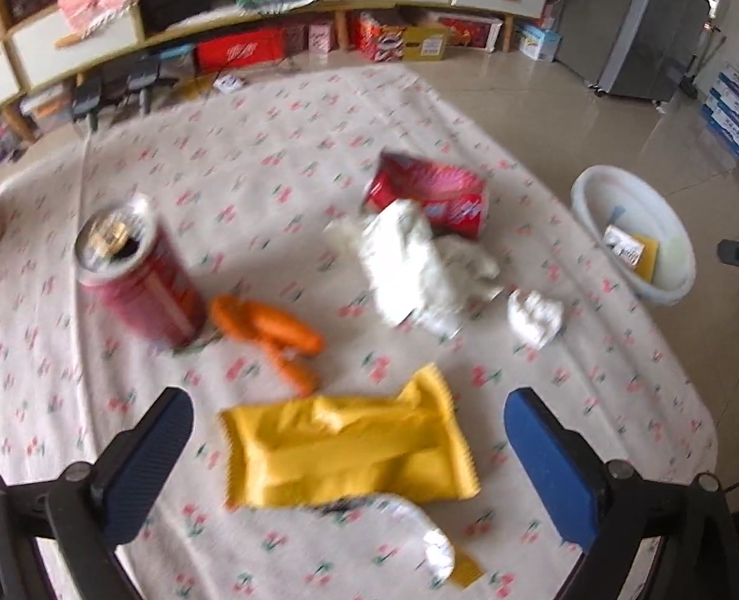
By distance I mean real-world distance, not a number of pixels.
| distance between point (216, 194) and point (578, 182) | 0.363m |
| camera depth of point (334, 581) | 0.149m |
| nearer to lens (point (532, 453) / point (578, 182)) | point (532, 453) |
